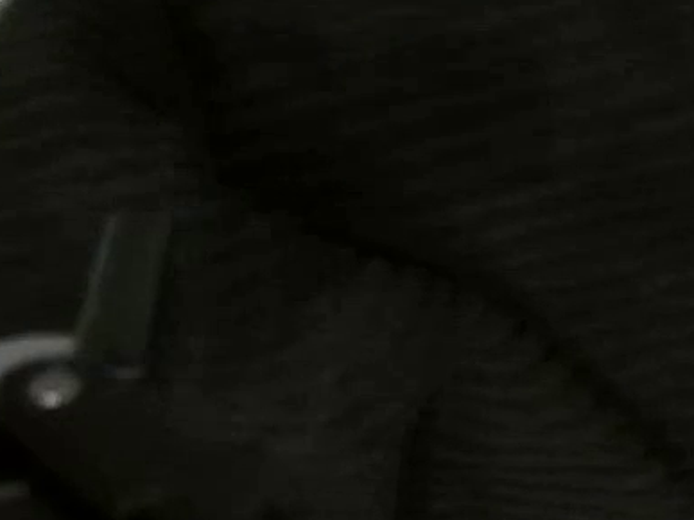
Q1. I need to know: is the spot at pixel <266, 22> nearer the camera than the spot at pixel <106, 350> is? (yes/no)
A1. no

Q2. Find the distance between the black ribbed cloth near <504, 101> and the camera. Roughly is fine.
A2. 27 cm

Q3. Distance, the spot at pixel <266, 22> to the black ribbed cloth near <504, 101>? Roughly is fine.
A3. 5 cm

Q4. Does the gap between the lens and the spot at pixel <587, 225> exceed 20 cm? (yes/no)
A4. yes

